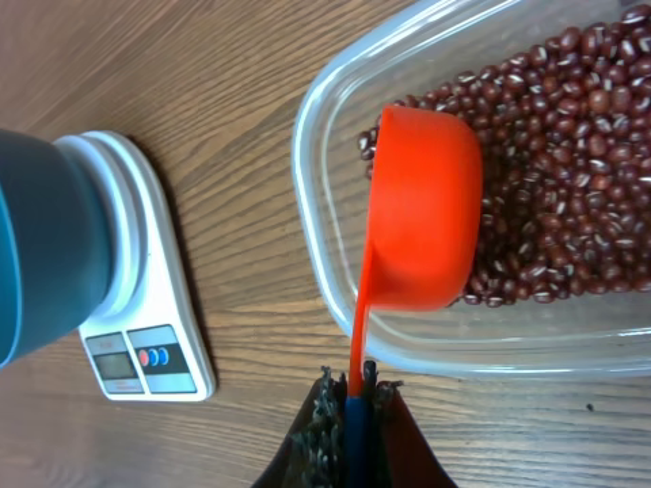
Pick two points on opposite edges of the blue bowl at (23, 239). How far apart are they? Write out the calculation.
Real size ≈ 13.9 cm
Edge pixels: (24, 136), (24, 354)
Apparent size = 354 − 136 = 218 px
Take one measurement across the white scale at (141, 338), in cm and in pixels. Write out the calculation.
Real size ≈ 21.3 cm
Edge pixels: (86, 133), (159, 400)
Apparent size = √((159 − 86)² + (400 − 133)²) = 277 px
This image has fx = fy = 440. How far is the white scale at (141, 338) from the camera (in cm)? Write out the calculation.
Depth = focal length × real size / apparent size = 440 × 21.3 / 277 = 33.8 cm
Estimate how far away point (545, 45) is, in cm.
15.3
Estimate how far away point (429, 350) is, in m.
0.150
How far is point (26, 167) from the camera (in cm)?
26.2
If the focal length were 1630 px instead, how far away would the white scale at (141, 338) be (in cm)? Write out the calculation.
Depth = focal length × real size / apparent size = 1630 × 21.3 / 277 = 125.3 cm
